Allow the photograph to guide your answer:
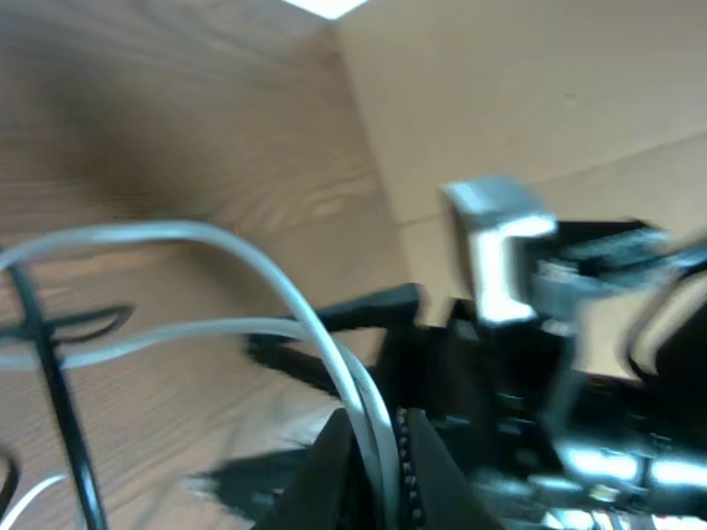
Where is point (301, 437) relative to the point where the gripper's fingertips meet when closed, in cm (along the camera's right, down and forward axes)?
(-6.6, 17.3, 48.0)

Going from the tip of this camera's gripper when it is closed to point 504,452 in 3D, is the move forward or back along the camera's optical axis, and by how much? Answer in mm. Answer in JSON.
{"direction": "forward", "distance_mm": 47}

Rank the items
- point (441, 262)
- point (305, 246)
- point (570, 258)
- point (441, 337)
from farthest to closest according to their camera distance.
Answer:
point (441, 262) > point (305, 246) > point (441, 337) > point (570, 258)

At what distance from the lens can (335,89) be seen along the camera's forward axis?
86.1 cm

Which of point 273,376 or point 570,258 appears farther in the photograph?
point 273,376

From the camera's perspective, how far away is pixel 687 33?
659 millimetres

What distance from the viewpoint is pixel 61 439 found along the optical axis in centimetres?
35.8

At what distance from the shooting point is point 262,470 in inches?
5.55

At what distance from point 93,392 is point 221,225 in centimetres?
22.2

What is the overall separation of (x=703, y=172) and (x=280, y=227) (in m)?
0.634

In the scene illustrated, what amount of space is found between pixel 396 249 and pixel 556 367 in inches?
30.08

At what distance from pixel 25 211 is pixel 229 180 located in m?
0.232

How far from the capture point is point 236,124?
60.7cm

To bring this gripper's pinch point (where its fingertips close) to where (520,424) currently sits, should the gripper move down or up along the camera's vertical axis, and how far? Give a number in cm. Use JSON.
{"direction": "down", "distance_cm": 1.9}

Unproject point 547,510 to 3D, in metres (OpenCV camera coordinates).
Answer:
(0.062, 0.079, 0.150)

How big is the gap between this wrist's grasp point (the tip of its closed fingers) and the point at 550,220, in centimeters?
8.3

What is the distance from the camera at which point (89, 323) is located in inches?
15.51

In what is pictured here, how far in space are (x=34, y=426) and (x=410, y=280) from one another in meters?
0.698

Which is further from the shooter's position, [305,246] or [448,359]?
[305,246]

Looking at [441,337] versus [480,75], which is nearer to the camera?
[441,337]

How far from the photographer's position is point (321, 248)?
70.5cm

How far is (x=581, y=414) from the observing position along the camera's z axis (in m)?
0.177

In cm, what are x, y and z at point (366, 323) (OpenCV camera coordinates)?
(0.6, 2.5, 20.8)

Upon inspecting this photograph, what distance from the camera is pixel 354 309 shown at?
0.682 feet

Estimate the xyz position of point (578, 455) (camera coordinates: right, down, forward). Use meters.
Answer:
(0.083, 0.070, 0.170)

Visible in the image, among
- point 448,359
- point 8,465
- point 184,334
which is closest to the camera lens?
point 448,359

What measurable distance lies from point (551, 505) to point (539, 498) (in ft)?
0.037
